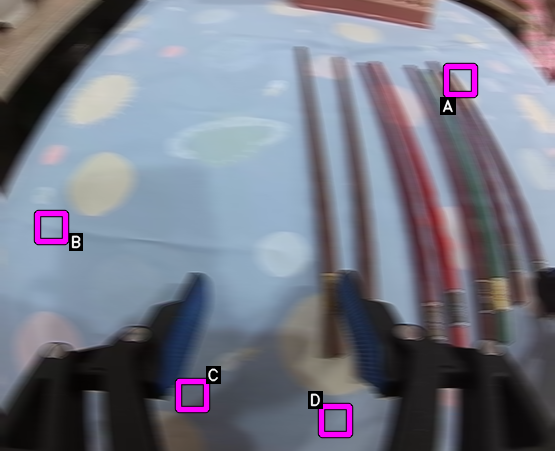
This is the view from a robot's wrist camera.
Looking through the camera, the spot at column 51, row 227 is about 0.14 m away.
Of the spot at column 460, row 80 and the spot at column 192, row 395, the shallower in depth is the spot at column 192, row 395.
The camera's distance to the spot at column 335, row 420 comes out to 0.11 m.
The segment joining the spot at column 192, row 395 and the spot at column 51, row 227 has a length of 0.13 m.
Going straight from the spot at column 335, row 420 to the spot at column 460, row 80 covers 0.30 m.
